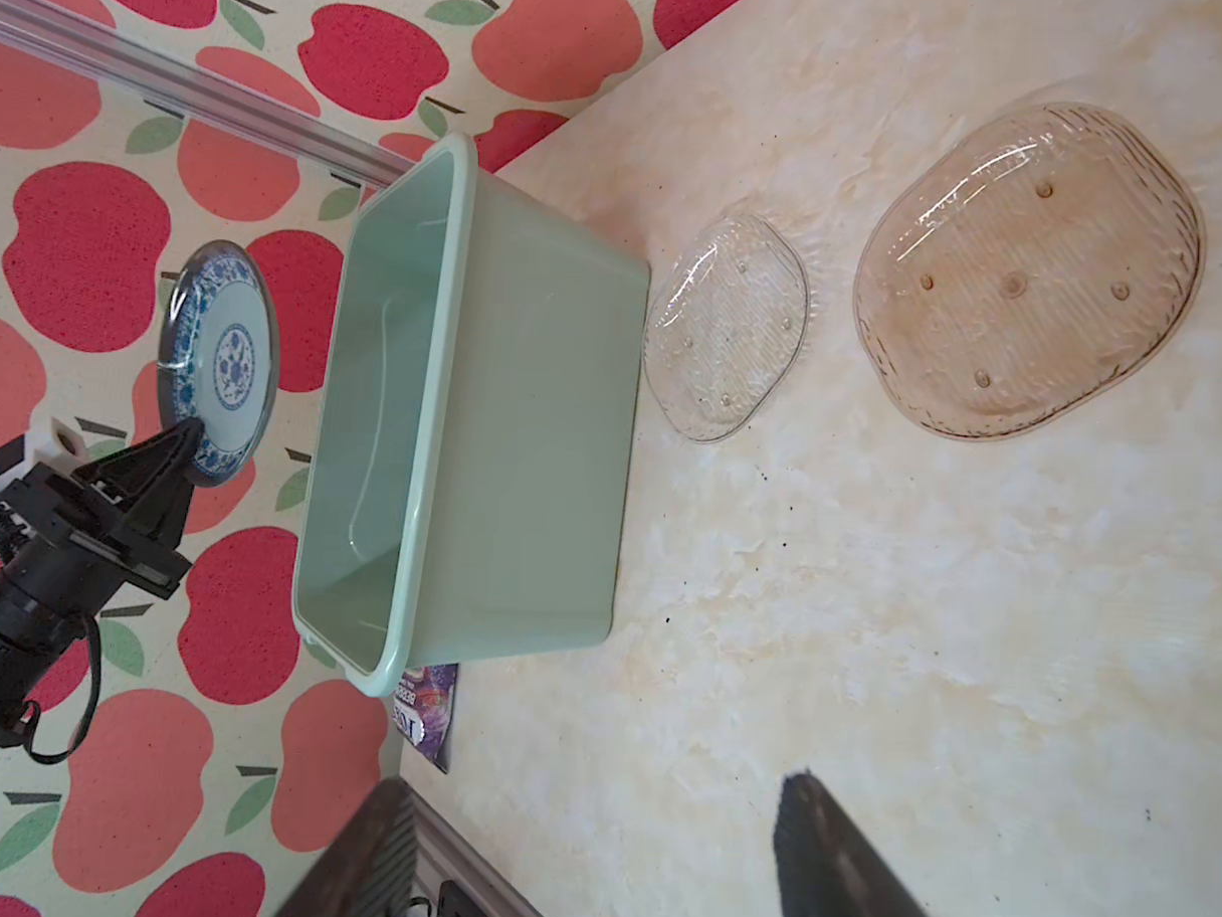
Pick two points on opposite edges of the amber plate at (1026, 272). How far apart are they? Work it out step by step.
Real span: about 14.0 cm
Edges: (930, 169), (1119, 382)
Span in pixels = sqrt((1119 - 930)^2 + (382 - 169)^2) = 285 px
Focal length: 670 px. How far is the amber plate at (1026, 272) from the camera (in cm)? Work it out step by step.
Depth = focal length * real span / span in pixels = 670 * 14.0 / 285 = 32.9 cm
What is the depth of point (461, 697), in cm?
71.9
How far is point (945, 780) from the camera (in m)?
0.33
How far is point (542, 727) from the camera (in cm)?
59.7
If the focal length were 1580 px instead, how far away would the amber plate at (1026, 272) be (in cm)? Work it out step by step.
Depth = focal length * real span / span in pixels = 1580 * 14.0 / 285 = 77.6 cm
